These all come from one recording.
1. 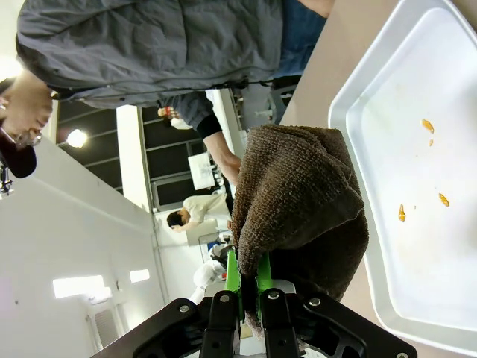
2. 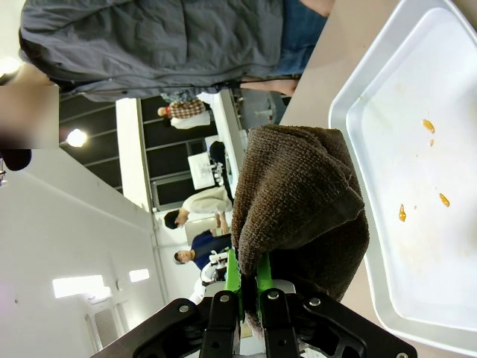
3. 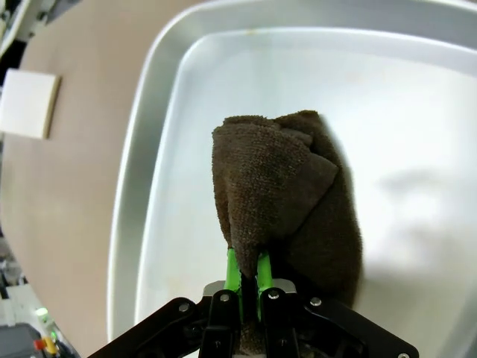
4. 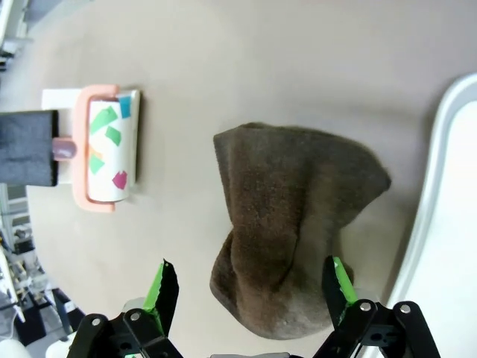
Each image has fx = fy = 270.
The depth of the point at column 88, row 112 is 244 mm.
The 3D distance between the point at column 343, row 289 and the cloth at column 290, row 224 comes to 93 mm.
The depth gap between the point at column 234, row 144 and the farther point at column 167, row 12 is 42 mm.
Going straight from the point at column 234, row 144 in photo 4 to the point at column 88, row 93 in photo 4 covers 166 mm.
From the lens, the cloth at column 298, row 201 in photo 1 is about 117 mm away.
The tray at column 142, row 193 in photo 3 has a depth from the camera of 223 mm.
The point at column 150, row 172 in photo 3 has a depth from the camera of 223 mm.
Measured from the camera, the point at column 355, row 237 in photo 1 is 146 mm away.
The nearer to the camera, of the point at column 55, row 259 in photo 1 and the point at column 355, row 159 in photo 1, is the point at column 355, row 159 in photo 1.
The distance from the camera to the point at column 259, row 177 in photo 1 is 131 mm.
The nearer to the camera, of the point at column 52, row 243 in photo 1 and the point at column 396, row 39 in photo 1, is the point at column 396, row 39 in photo 1.
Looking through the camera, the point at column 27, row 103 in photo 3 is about 348 mm away.
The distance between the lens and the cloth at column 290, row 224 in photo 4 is 191 mm.
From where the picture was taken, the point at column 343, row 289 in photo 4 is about 100 mm away.
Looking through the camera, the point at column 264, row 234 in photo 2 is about 120 mm away.
